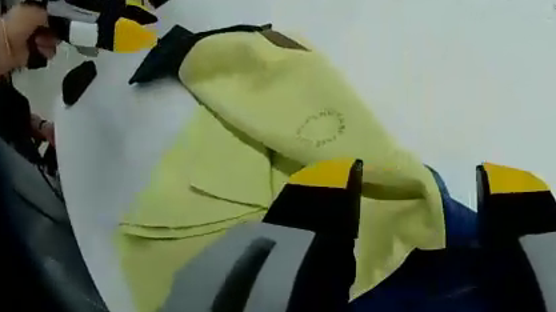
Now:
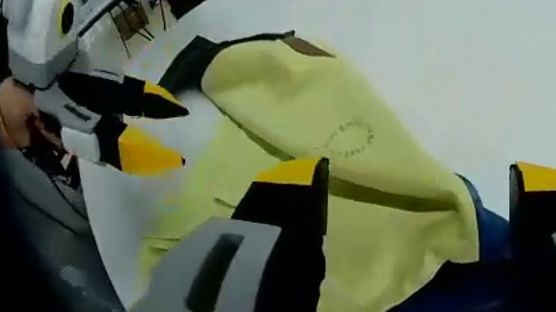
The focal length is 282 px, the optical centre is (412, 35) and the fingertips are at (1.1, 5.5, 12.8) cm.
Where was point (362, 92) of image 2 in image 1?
[336, 85]
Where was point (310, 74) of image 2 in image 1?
[284, 65]
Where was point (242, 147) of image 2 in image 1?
[216, 135]
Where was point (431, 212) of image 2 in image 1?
[398, 200]
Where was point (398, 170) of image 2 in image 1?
[368, 159]
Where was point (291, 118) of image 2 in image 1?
[264, 107]
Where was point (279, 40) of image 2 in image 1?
[256, 32]
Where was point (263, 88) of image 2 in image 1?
[237, 78]
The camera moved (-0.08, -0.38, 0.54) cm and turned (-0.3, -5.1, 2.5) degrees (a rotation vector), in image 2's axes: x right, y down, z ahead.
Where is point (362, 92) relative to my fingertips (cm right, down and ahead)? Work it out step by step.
Match in image 1: (336, 85)
Lens distortion: small
Corrected for the turn = (336, 85) rotated by (0.3, 5.1, -2.5) degrees = (365, 85)
Disparity in y = 85 - 92 = -7 px, too small to triangulate
Depth: about 20.5 cm
Right of the camera: about -3.7 cm
Down from the camera: about 4.3 cm
Offset = (right, down, depth) - fingertips = (-3.7, 4.3, 20.5) - (1.1, 5.5, 12.8) = (-4.8, -1.2, 7.7) cm
Between the fingers? no
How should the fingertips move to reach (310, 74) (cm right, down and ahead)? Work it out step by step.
Match in image 1: (284, 65)
Lens distortion: small
Corrected for the turn = (284, 65) rotated by (0.3, 5.1, -2.5) degrees = (315, 67)
Disparity in y = 67 - 74 = -7 px, too small to triangulate
Depth: about 23.2 cm
Right of the camera: about -9.0 cm
Down from the camera: about 3.4 cm
Offset = (right, down, depth) - fingertips = (-9.0, 3.4, 23.2) - (1.1, 5.5, 12.8) = (-10.1, -2.1, 10.4) cm
Between the fingers? no
